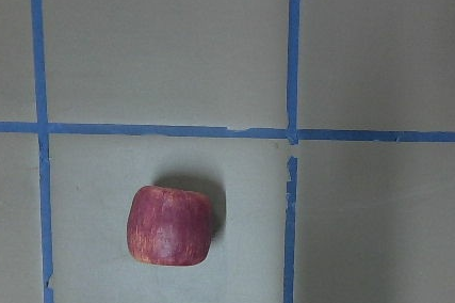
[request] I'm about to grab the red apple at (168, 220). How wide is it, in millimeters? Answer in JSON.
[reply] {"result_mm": 73}
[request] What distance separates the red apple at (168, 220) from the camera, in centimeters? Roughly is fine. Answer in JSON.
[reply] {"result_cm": 43}
